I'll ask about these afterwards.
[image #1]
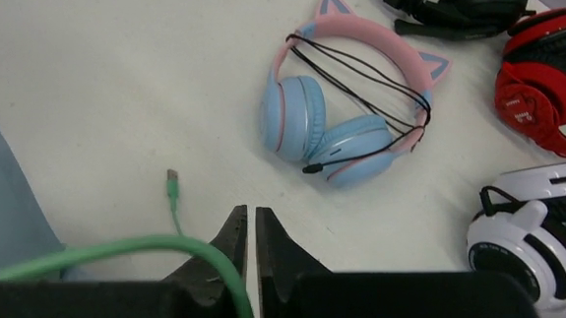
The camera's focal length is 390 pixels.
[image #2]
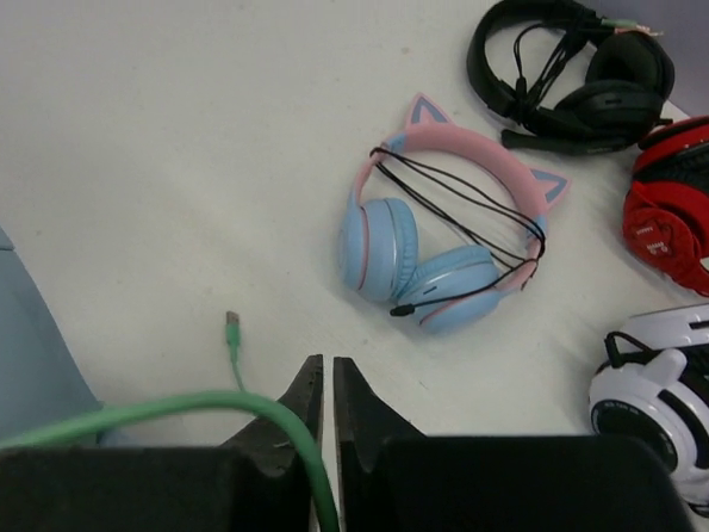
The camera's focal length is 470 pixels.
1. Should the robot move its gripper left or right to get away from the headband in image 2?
left
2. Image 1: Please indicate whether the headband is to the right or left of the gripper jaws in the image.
right
